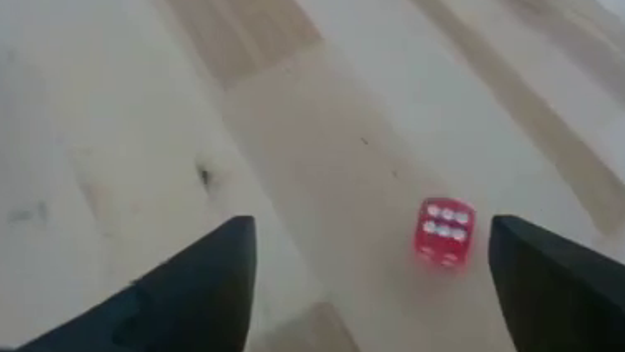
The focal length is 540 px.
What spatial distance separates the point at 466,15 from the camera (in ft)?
0.595

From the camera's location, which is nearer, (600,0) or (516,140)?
(516,140)

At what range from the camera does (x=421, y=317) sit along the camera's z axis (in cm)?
14.0

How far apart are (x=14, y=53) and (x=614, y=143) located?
201mm

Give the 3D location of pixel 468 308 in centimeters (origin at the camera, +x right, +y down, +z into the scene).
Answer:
(4.0, 3.4, 14.0)

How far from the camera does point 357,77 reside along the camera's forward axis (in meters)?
0.174

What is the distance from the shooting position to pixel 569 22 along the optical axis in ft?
0.580

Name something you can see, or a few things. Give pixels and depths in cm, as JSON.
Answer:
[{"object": "tiny red die", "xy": [443, 234], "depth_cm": 13.8}]

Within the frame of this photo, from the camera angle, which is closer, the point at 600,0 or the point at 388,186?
the point at 388,186

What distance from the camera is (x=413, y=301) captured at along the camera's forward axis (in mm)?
142

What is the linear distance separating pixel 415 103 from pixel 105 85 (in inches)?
4.04

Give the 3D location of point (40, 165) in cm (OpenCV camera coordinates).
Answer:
(-8.4, -0.3, 16.9)

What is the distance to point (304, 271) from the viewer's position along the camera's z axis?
0.148 metres

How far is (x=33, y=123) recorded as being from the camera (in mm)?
175

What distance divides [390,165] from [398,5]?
0.206 feet

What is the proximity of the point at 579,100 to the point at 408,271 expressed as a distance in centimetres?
7.8

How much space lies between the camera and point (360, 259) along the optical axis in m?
0.148
